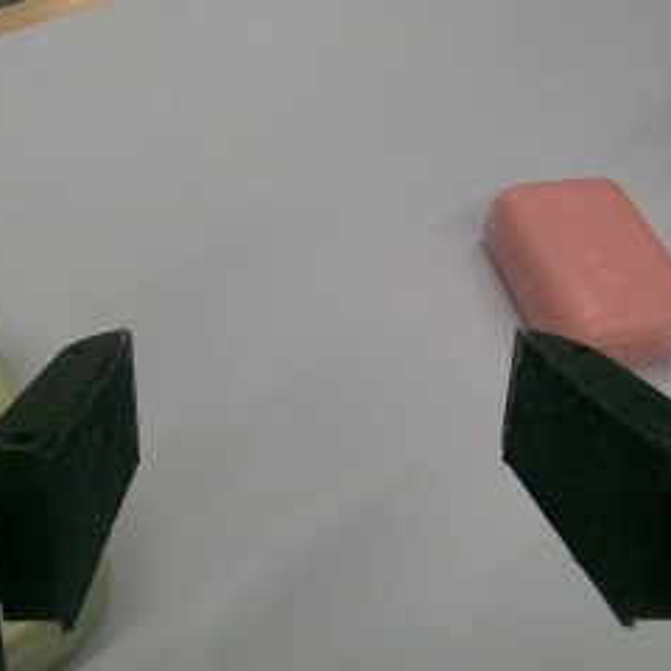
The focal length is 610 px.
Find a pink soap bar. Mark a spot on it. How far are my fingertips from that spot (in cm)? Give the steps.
Where the fingertips would meet: at (312, 376), depth ≈ 11.4 cm
Pink soap bar: at (599, 286), depth ≈ 21.0 cm
Ahead = object depth - fingertip depth = 21.0 - 11.4 = 9.6 cm
Right of the fingertips ≈ 10.8 cm
Down from the fingertips ≈ -2.5 cm
Straight-line distance = √(ahead² + right² + down²) = √(9.6² + 10.8² + (-2.5)²) = 14.7 cm
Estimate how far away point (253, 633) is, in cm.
17.1
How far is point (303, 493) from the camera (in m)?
0.195
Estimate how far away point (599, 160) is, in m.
0.288
